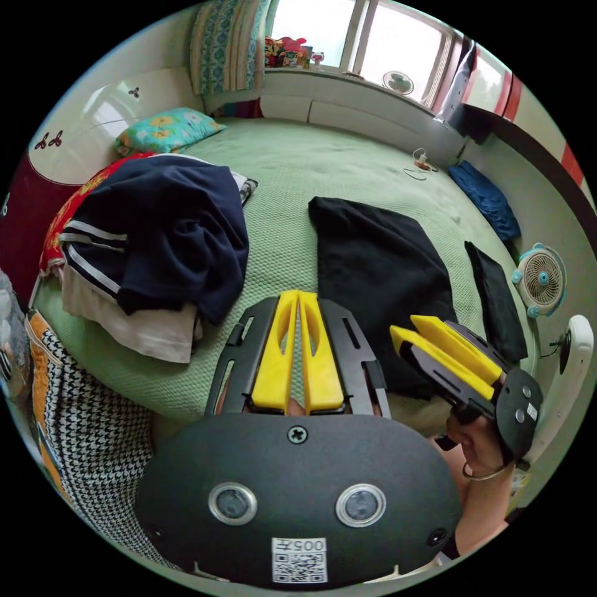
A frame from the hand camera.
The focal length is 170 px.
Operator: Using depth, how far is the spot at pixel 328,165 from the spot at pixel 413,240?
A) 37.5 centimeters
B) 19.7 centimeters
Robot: A) 37.5 centimeters
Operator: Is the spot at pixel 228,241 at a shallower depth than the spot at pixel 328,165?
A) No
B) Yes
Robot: B) Yes
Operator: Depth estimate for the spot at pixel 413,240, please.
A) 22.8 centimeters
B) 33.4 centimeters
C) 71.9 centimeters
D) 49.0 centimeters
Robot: B) 33.4 centimeters
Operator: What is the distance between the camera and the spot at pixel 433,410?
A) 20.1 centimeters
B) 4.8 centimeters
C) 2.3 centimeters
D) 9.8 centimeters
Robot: A) 20.1 centimeters
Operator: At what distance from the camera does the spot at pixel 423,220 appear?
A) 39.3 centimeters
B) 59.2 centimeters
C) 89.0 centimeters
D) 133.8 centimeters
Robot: A) 39.3 centimeters
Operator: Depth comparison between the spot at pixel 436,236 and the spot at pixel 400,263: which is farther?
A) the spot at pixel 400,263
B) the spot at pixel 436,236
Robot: B) the spot at pixel 436,236
